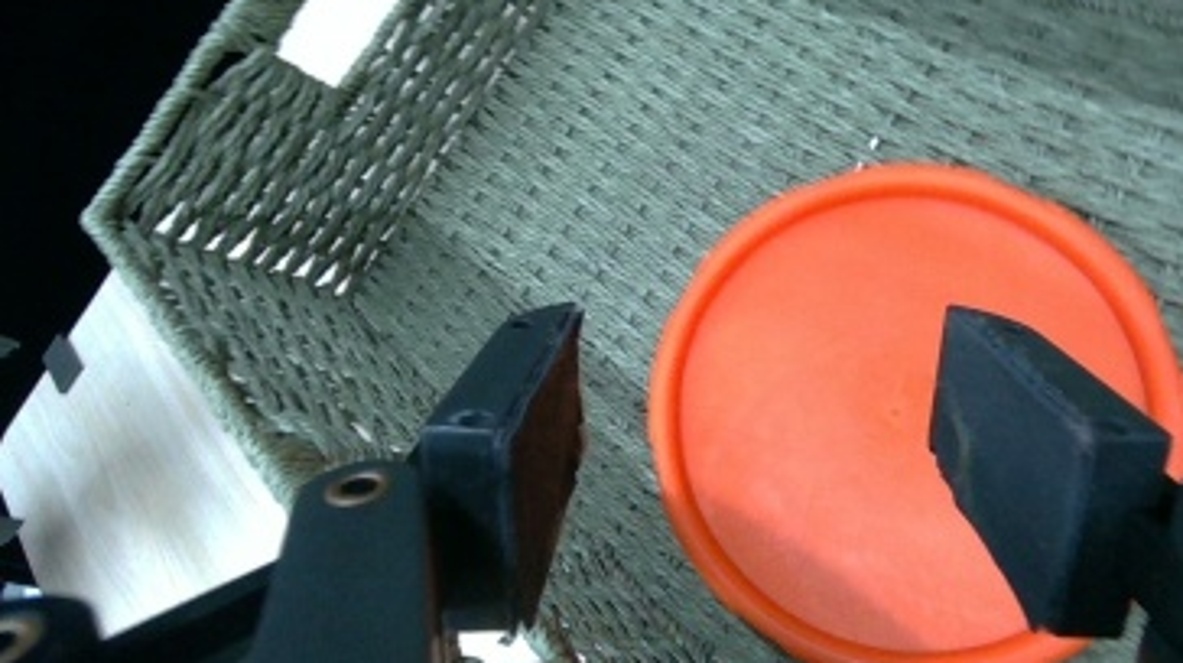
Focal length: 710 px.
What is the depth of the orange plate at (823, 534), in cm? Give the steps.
True span ≈ 14.5 cm
Edges: (779, 642), (1045, 203)
Apparent span = √((1045 − 779)² + (642 − 203)²) = 513 px
Distance = focal length × true span / apparent span = 710 × 14.5 / 513 = 20.1 cm
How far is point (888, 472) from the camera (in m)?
0.203
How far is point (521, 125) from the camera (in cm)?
32.9
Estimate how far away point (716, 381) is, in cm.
23.0
